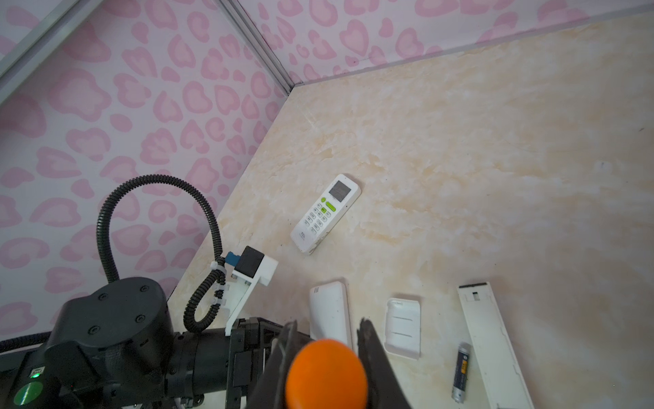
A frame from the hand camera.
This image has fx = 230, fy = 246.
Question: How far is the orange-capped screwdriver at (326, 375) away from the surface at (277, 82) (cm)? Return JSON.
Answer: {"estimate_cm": 80.6}

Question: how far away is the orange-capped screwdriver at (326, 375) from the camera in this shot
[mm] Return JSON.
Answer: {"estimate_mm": 63}

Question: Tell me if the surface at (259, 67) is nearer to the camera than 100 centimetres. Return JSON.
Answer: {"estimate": true}

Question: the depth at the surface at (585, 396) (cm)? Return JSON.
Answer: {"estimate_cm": 17.8}

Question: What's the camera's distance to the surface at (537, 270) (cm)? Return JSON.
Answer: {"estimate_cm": 22.5}

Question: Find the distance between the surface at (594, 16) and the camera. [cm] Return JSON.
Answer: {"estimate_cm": 32.1}

